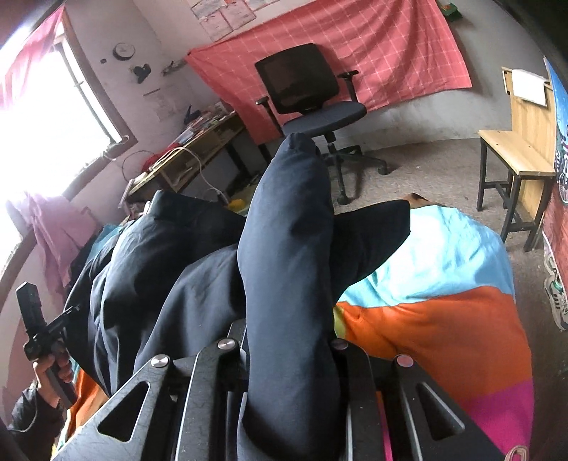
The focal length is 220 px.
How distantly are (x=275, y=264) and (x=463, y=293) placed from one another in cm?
32.0

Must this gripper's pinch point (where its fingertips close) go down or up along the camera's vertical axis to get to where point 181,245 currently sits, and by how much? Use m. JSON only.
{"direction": "up", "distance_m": 0.037}

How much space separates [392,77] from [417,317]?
159.0cm

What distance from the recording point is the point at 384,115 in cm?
129.1

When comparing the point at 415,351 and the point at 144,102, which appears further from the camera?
the point at 144,102

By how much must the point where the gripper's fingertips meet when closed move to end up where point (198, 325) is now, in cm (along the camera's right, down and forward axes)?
(-5.5, 1.5, -0.3)

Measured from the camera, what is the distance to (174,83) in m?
1.255

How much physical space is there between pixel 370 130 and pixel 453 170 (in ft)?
2.330

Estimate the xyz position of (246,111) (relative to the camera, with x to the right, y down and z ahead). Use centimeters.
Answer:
(-27.0, -103.6, 143.3)

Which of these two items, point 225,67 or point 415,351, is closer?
point 415,351

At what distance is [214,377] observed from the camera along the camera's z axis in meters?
0.062

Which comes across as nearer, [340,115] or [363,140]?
[340,115]

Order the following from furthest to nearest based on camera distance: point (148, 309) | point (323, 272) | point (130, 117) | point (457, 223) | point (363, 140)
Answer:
point (363, 140) > point (130, 117) > point (457, 223) > point (148, 309) > point (323, 272)

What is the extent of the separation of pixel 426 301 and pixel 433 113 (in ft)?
5.453

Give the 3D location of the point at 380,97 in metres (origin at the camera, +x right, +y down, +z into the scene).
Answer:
(0.702, -1.057, 1.163)

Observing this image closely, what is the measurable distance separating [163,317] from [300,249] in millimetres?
107

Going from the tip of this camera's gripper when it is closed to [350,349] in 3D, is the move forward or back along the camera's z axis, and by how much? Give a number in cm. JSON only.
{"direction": "back", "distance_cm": 5.1}

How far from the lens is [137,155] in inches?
41.23

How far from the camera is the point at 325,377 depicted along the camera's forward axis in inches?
2.50

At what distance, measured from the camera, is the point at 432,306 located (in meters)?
0.258

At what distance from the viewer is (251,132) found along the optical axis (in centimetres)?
154.4

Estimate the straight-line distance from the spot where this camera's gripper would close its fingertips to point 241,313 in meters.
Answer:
0.027

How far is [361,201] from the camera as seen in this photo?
1.211m

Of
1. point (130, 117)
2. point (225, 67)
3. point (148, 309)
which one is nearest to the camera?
point (148, 309)

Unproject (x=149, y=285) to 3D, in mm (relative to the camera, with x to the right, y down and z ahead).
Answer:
(-108, 32, 154)

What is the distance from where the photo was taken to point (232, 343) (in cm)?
8.4

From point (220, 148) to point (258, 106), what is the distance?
1.686 ft
